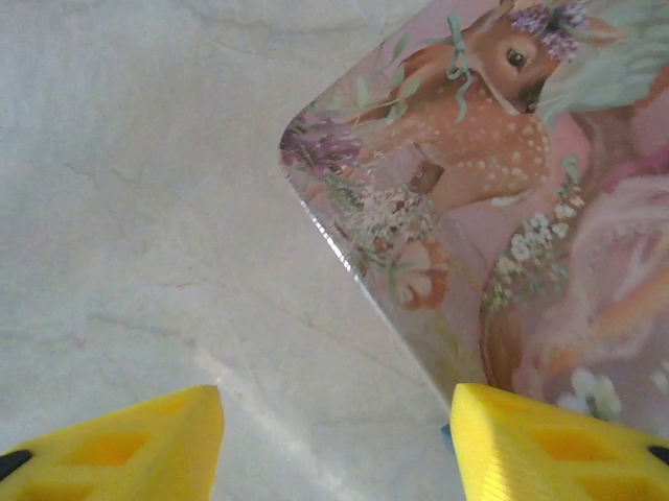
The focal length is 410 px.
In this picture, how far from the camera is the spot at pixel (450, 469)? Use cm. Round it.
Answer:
18
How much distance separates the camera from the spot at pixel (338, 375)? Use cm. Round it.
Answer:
20
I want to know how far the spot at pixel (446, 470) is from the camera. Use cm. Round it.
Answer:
18
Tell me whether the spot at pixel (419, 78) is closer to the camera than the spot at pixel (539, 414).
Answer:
no
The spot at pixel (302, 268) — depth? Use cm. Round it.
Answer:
21
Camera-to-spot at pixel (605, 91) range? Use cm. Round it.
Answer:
10
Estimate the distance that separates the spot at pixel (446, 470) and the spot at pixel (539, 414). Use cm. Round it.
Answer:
13
